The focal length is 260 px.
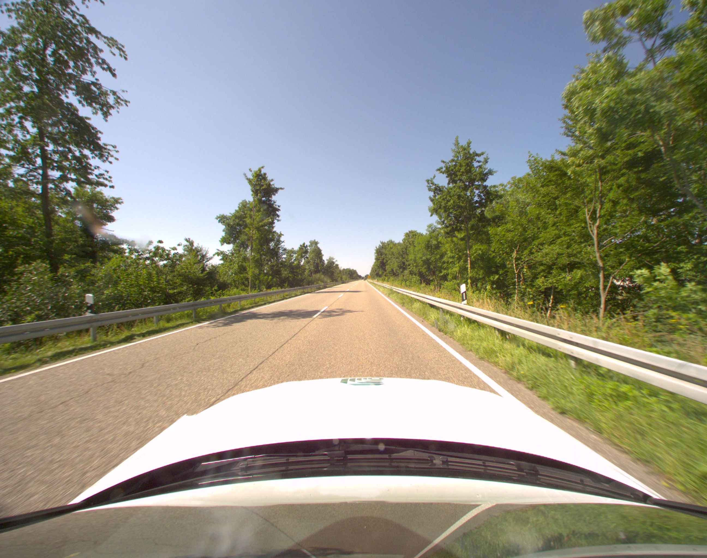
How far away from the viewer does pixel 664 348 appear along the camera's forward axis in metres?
3.73

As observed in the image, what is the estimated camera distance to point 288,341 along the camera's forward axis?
651cm

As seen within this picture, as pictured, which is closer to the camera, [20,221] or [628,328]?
[628,328]

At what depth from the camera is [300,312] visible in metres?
12.4

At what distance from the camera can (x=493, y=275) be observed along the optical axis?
17.1 m

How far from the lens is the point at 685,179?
6001mm

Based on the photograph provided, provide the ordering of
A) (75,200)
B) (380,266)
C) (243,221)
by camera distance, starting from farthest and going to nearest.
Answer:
(380,266), (243,221), (75,200)

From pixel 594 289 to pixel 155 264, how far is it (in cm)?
2506

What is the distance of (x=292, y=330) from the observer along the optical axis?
8.00 metres

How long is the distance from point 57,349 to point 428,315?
9843mm

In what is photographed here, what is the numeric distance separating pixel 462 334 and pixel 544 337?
86.8 inches

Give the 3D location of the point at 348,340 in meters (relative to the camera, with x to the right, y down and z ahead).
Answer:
(-0.25, 1.54, 6.49)

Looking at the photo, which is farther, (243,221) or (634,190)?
(243,221)

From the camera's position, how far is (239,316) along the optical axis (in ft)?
36.8

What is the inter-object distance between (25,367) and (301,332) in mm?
5236

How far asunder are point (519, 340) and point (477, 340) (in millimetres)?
772

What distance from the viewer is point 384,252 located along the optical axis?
7444 cm

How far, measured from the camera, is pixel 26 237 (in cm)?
1087

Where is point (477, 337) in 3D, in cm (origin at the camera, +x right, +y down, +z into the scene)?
(255, 126, 567)

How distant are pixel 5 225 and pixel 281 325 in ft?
36.5

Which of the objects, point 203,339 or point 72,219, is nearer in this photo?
point 203,339

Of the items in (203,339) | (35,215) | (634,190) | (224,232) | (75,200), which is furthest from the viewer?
(224,232)

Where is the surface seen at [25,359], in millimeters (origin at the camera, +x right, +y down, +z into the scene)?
(-6691, 1632, 5313)
